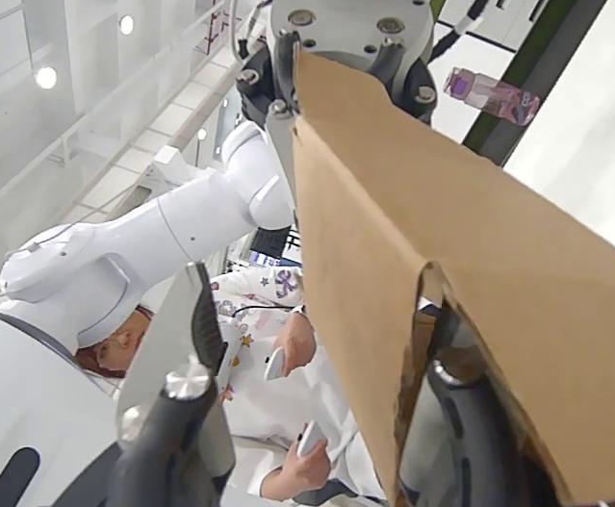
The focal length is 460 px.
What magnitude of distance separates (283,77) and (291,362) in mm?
827

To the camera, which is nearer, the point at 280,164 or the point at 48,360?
the point at 280,164

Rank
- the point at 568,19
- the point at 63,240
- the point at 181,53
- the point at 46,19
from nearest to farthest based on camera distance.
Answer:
the point at 63,240 < the point at 568,19 < the point at 46,19 < the point at 181,53

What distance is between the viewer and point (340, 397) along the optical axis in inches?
38.26

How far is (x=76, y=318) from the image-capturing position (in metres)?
0.53

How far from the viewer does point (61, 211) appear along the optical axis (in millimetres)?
5500

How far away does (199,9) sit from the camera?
6396mm

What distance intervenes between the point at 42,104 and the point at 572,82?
5604mm

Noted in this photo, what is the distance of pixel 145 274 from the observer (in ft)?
1.88

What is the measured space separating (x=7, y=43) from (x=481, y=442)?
17.994 feet

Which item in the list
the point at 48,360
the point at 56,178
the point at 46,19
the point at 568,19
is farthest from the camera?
the point at 56,178

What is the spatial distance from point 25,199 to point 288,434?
5.11 meters

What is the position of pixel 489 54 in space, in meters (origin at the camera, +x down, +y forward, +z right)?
(-0.606, 1.309, 0.541)

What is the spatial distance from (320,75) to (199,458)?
0.402 ft

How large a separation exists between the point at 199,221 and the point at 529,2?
1.20 metres

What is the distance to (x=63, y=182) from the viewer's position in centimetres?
543.4

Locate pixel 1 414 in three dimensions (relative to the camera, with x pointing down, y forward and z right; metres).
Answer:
(0.124, 0.359, -0.239)

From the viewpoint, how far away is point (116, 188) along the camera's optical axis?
5.76 metres

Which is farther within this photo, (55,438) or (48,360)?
(48,360)

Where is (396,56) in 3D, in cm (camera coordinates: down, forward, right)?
(-7.9, 17.5, 3.4)

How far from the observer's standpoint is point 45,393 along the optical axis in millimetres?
398

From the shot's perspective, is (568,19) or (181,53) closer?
(568,19)

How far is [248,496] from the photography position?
510 mm
